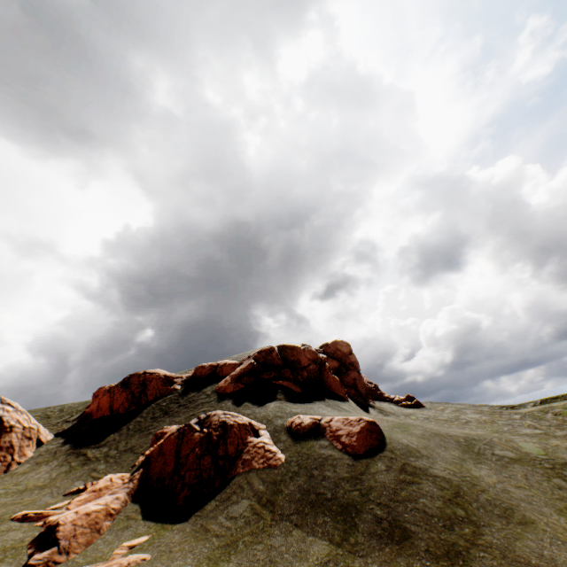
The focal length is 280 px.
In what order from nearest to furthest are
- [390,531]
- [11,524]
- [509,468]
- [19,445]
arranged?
[390,531], [11,524], [509,468], [19,445]

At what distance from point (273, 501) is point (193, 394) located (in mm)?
13929

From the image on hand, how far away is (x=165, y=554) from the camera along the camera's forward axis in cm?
933

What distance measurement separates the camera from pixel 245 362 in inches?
990

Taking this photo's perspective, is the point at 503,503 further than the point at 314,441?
No

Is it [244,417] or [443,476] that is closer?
[443,476]

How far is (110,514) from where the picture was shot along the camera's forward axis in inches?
446

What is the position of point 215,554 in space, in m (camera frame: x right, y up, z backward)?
(-2.20, -8.78, -9.20)

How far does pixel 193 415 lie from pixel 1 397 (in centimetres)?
1287

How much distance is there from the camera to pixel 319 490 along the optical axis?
11.4 m

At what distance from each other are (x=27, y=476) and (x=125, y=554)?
1161 centimetres

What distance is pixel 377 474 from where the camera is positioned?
1171 centimetres

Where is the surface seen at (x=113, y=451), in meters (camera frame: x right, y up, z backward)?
(-10.78, -10.67, -18.02)

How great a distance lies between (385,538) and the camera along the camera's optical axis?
9047mm

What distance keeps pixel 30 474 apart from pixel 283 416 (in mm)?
14852

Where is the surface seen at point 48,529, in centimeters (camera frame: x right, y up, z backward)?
(-854, -892, -1029)

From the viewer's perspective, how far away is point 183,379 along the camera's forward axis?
26.6 metres

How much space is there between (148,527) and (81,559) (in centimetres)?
212

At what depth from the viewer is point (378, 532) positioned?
365 inches

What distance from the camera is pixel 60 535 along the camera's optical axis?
9695 millimetres

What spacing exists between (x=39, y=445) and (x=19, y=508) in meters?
9.27

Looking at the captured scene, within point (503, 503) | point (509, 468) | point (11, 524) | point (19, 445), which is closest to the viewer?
point (503, 503)
